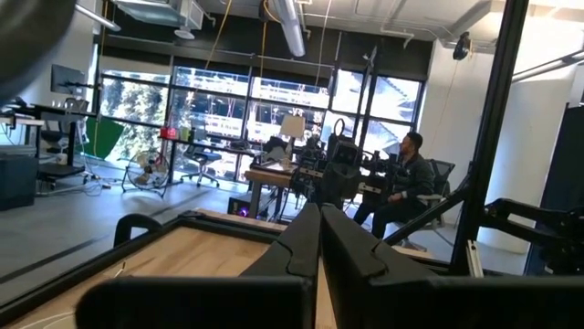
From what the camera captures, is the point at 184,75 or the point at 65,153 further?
the point at 184,75

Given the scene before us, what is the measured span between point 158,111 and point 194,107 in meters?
0.57

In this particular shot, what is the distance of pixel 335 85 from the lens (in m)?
4.28

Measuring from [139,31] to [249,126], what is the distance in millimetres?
2273

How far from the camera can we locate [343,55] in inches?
170.17

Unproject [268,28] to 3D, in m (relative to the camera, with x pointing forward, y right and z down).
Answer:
(4.408, -0.377, -2.069)

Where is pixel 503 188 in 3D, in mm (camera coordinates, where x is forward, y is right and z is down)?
(3601, 2573, 262)

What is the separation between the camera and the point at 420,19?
150.23 inches

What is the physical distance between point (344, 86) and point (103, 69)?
146.07 inches

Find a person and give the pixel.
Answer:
[411, 174]

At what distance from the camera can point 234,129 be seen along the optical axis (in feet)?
14.54

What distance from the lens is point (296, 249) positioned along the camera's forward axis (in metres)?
0.07

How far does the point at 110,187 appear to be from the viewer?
3847 millimetres

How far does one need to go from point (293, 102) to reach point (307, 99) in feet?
0.73

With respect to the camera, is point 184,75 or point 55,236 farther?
point 184,75

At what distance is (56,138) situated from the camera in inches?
139.47

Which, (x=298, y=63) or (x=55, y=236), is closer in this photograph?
(x=55, y=236)

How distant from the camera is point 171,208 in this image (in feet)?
11.24
